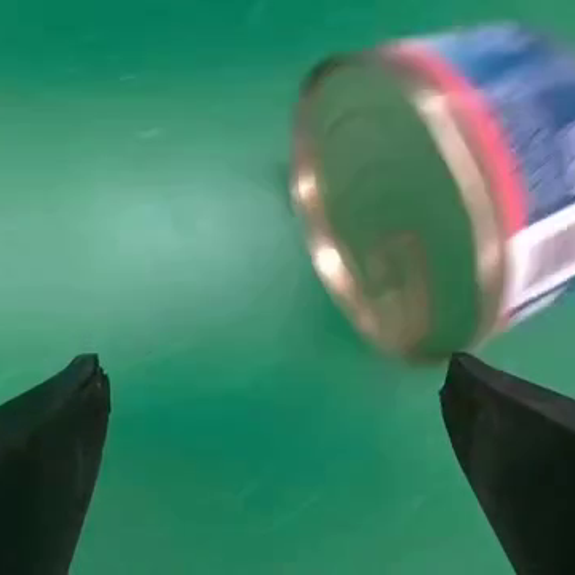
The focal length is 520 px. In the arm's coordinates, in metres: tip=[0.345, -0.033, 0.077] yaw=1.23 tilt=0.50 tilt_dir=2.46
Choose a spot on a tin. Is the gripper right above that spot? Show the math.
Tin: pixel (459, 189)
Where the gripper would land: (221, 371)
Error right in the image ~ 0.038 m
Error up in the image ~ 0.040 m
Image right, in the arm's axes = (cos(yaw), sin(yaw)) = (cos(1.23), sin(1.23)) = (0.334, 0.942)
Image up, in the arm's axes = (-sin(yaw), cos(yaw)) = (-0.942, 0.334)
Move = error right * image right + error up * image up = 0.038 * (0.334, 0.942) + 0.040 * (-0.942, 0.334) = (-0.025, 0.049) m
Goal = tip + move = (0.345, -0.033) + (-0.025, 0.049) = (0.320, 0.016) m
Length of the move = sqrt((-0.025)**2 + 0.049**2) = 0.055 m
Lined up (within 0.02 m)? 0.055 >= 0.02, so no
